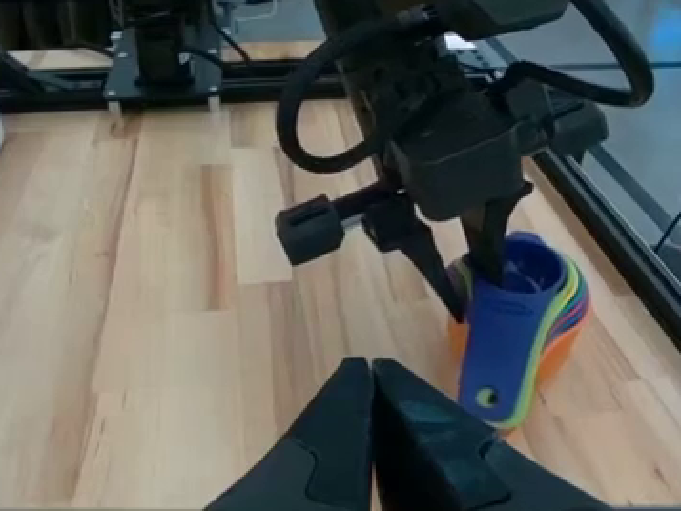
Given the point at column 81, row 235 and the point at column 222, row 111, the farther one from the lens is the point at column 222, row 111.
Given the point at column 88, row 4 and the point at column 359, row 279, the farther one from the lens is the point at column 88, row 4.
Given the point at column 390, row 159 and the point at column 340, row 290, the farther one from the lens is the point at column 340, row 290.
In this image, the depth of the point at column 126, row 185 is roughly 556 millimetres.
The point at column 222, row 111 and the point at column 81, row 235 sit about 242 millimetres from each other.
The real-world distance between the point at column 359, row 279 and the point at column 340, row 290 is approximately 20 millimetres.
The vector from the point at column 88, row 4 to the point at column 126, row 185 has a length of 547 millimetres.
